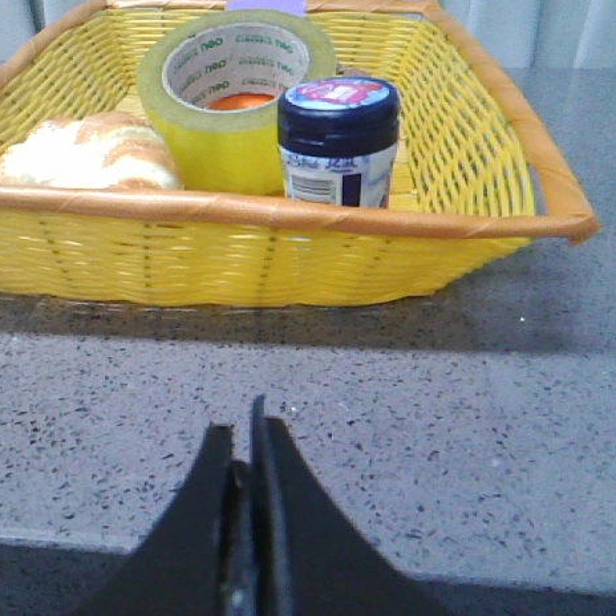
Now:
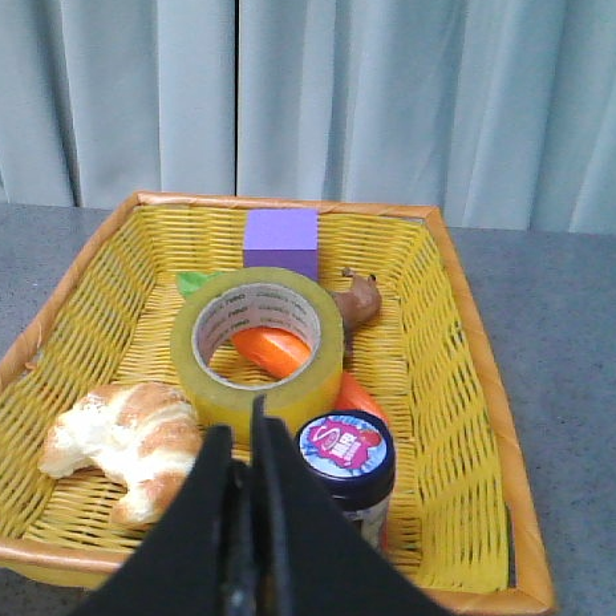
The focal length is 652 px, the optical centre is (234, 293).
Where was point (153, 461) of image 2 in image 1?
[117, 169]
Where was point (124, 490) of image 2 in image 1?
hidden
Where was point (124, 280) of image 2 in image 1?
[89, 76]
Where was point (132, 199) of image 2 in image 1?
[98, 0]
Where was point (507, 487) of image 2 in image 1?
[530, 153]
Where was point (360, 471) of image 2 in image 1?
[358, 104]
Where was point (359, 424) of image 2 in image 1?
[356, 81]
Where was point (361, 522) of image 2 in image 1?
[359, 179]
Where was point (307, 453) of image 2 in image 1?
[294, 98]
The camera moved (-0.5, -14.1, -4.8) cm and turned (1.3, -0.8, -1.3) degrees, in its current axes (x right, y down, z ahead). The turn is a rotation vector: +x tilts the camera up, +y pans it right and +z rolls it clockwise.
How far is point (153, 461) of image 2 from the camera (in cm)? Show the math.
Match in image 1: (117, 169)
Lens distortion: small
With the camera's turn undone = (117, 169) rotated by (-1.3, 0.8, 1.3) degrees = (129, 182)
Parallax in y = 182 - 461 = -279 px
Pixels from centre = 182 - 293 = -111 px
Depth = (focal length * move down - pixels from centre * move ahead) / parallax = (652 * (-14.1) - (-111) * (-4.8)) / (-279) = (-9193.2 - 532.8) / (-279) = -9726 / (-279) = 34.9 cm
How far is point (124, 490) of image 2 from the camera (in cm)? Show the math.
Match in image 1: hidden, so can't triangulate
Depth by eye ~ 38.0 cm
